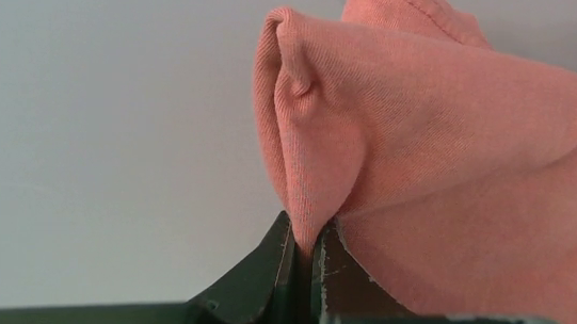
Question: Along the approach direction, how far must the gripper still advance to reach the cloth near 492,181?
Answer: Approx. 0.5 in.

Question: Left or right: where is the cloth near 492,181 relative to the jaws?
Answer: Hmm, right.

